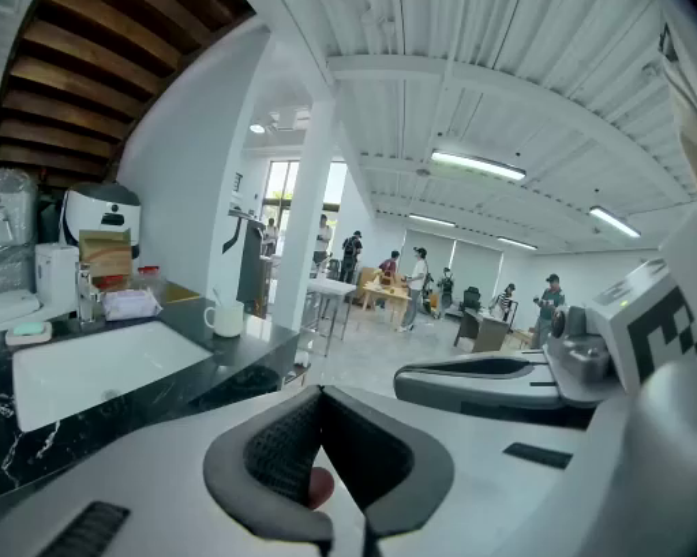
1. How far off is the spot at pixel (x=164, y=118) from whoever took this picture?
1.1 meters
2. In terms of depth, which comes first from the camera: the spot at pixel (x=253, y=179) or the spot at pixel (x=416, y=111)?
the spot at pixel (x=416, y=111)
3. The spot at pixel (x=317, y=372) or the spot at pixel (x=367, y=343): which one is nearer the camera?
the spot at pixel (x=317, y=372)
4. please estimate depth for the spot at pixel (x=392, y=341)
3.3 meters
